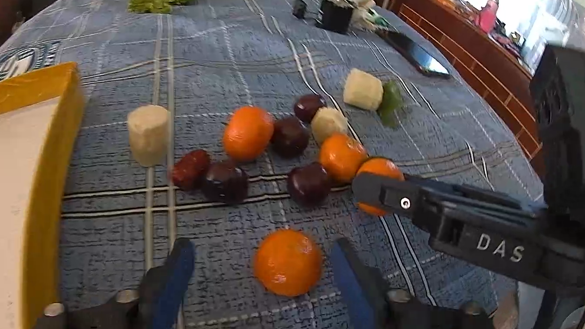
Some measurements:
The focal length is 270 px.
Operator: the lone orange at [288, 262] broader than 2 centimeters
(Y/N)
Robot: Y
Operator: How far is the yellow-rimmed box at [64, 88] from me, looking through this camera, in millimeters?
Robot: Approximately 153 millimeters
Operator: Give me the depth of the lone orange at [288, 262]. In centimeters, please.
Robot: Approximately 12.0 centimeters
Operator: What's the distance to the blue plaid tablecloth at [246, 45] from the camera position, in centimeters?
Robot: Approximately 28.5 centimeters
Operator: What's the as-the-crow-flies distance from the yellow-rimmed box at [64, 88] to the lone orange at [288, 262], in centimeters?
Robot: Approximately 19.6 centimeters
